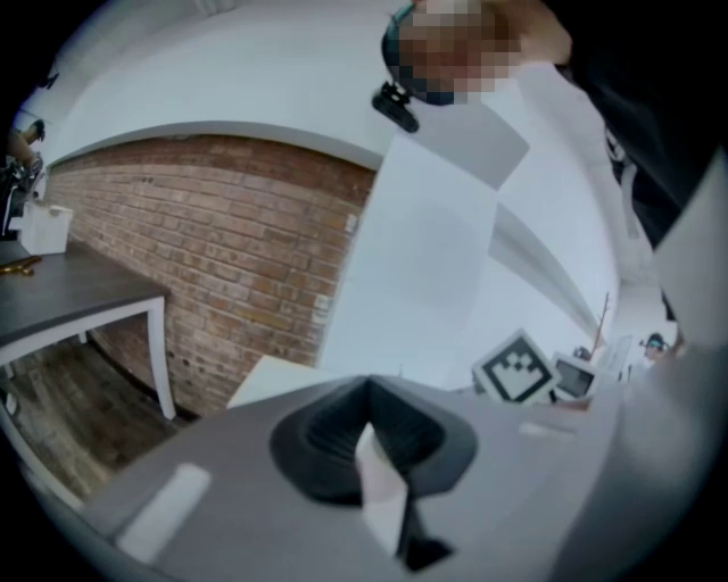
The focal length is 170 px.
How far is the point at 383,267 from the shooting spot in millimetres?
418

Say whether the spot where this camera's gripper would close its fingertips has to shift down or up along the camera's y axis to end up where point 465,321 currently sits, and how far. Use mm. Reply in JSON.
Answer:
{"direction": "down", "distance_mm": 36}

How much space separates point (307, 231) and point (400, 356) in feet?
1.608

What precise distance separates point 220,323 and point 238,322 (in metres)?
0.081

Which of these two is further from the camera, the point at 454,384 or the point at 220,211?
the point at 454,384

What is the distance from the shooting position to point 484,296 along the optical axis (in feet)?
2.279

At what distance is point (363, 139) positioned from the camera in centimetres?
40.3

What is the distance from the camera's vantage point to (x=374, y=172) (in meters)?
0.539

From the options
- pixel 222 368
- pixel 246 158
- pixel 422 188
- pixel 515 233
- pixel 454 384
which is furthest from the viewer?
pixel 454 384

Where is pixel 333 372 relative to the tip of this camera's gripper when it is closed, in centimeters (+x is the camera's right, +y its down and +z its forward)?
(-9.1, 16.5, 32.9)

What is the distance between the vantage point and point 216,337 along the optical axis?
53.1 centimetres

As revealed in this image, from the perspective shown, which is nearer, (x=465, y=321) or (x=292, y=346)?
(x=465, y=321)

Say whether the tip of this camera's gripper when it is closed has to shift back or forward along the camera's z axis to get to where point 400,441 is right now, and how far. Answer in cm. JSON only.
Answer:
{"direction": "back", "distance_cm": 3.8}

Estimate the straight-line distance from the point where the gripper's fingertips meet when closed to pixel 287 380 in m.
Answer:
0.339

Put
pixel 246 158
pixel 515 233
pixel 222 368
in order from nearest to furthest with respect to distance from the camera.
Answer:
1. pixel 246 158
2. pixel 222 368
3. pixel 515 233

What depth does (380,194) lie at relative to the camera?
1.281 ft

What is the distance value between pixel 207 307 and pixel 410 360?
2.403 ft

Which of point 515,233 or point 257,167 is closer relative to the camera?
point 257,167

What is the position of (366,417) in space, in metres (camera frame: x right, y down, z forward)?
(0.002, 0.085, 0.100)

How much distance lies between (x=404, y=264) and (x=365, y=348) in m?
0.241

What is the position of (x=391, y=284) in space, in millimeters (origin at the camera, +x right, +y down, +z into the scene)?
(69, -18, 427)

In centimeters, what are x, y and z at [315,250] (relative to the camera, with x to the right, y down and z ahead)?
(-16.4, -13.9, 55.5)

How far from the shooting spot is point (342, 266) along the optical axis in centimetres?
57.6

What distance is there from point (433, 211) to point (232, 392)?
3.313ft

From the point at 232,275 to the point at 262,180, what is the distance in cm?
35.0

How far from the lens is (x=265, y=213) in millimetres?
505

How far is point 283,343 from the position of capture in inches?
22.98
